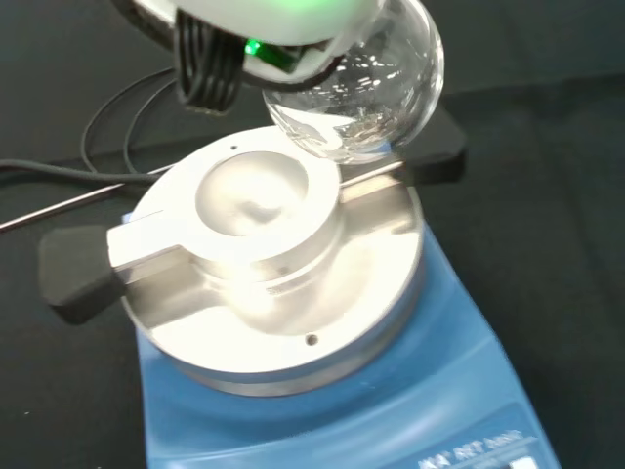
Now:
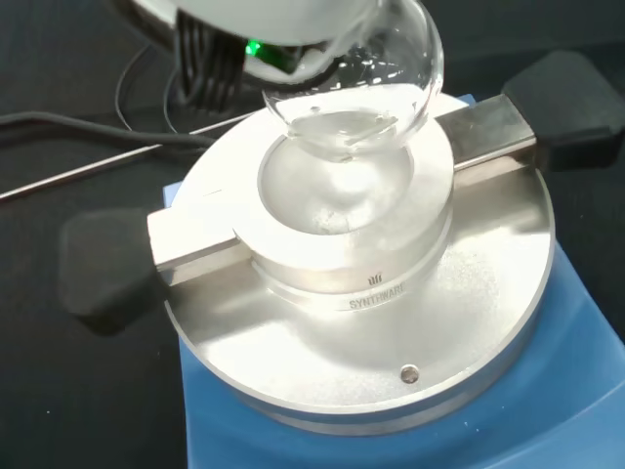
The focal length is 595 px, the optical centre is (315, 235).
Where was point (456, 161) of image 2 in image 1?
[343, 179]
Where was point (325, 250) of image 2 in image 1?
[245, 248]
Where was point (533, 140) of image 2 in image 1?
[401, 162]
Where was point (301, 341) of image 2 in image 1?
[231, 321]
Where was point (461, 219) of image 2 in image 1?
[351, 225]
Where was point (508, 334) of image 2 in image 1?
[385, 306]
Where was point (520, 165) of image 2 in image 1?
[393, 182]
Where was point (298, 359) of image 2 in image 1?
[228, 334]
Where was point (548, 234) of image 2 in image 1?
[416, 233]
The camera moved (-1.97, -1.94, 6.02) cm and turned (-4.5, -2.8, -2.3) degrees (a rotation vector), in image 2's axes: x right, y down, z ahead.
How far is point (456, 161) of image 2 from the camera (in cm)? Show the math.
Match in image 1: (343, 179)
Lens distortion: small
With the camera's turn undone = (343, 179) rotated by (4.5, 2.8, 2.3) degrees = (376, 133)
Disparity in x = 376 - 456 = -80 px
Pixels from centre = 376 - 315 = 61 px
Depth = (focal length · move right - pixels from centre · move ahead) / disparity = (595 · (-1.97) - 61 · 6.02) / (-80) = (-1172.15 - 367.22) / (-80) = -1539.37 / (-80) = 19.2 cm
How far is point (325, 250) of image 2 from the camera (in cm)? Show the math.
Match in image 1: (245, 248)
Lens distortion: small
With the camera's turn undone = (245, 248) rotated by (4.5, 2.8, 2.3) degrees = (275, 199)
Disparity in y = 199 - 250 = -51 px
Pixels from centre = 199 - 235 = -36 px
Depth = (focal length · move down - pixels from centre · move ahead) / disparity = (595 · (-1.94) - (-36) · 6.02) / (-51) = (-1154.3 - (-216.72)) / (-51) = -937.58 / (-51) = 18.4 cm
